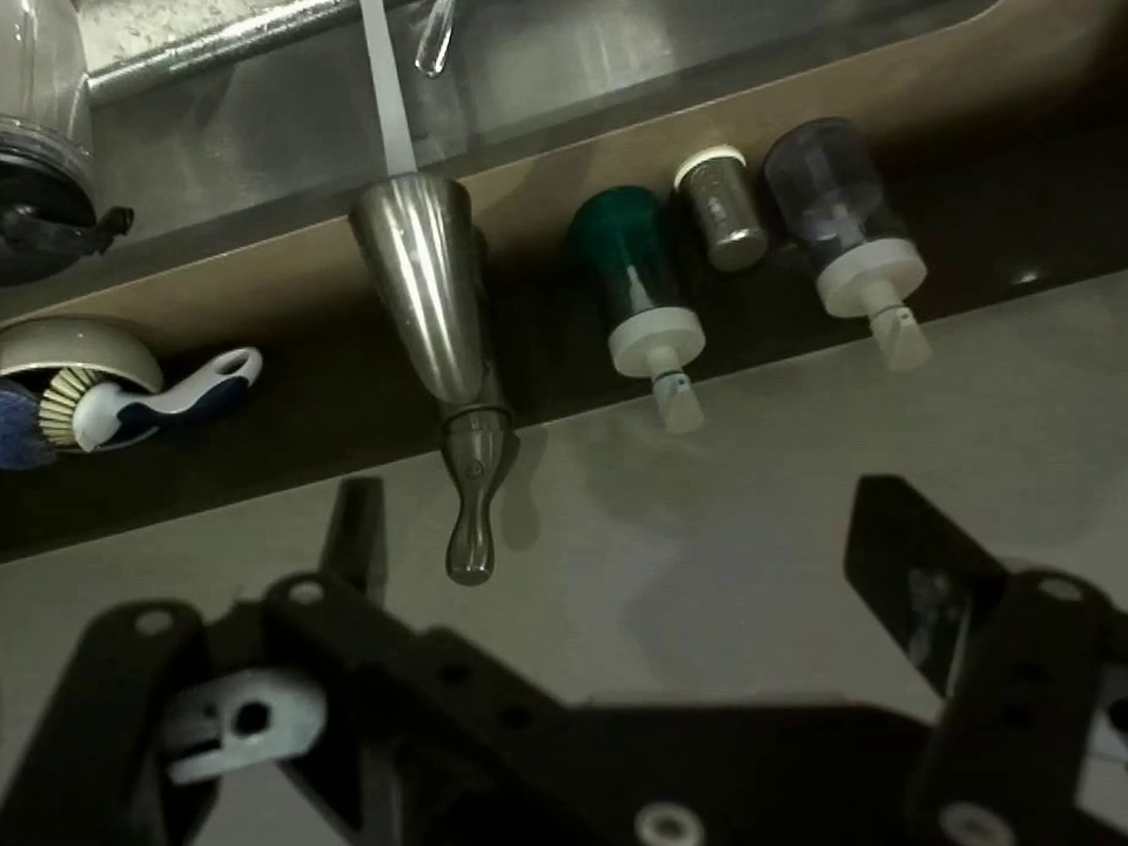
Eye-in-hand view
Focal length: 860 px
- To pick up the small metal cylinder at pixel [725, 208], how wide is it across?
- Somewhere near 3.8 cm.
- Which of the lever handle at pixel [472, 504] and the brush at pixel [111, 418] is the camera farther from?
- The brush, I'd say.
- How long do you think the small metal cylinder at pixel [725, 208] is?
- 8.1 cm end to end.
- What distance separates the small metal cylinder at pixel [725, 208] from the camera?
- It's about 54.8 cm away.
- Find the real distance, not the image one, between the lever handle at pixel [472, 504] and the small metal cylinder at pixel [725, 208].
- roughly 25.3 cm
